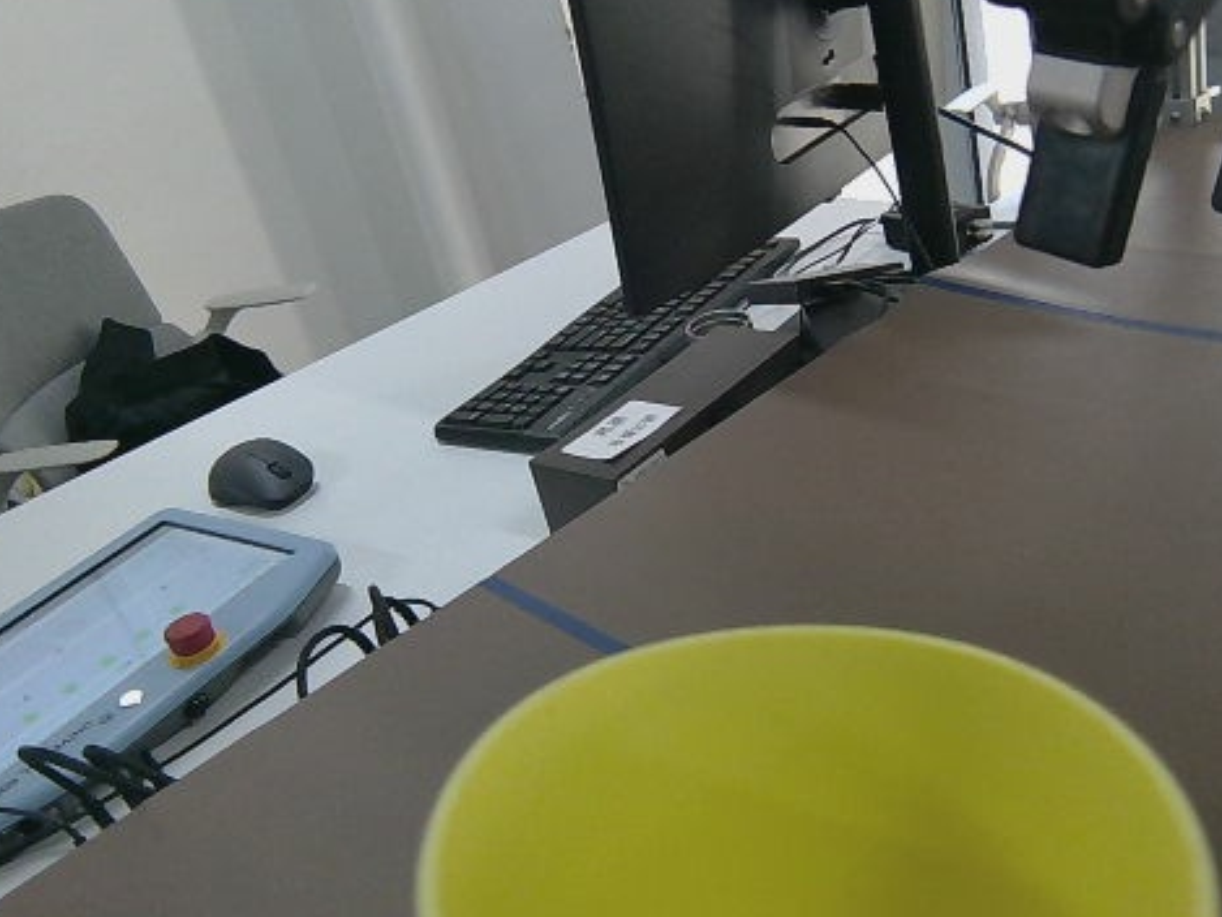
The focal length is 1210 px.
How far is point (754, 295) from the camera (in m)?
1.047
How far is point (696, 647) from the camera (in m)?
0.143
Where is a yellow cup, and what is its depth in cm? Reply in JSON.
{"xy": [749, 834], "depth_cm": 14.4}
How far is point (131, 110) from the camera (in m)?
2.147
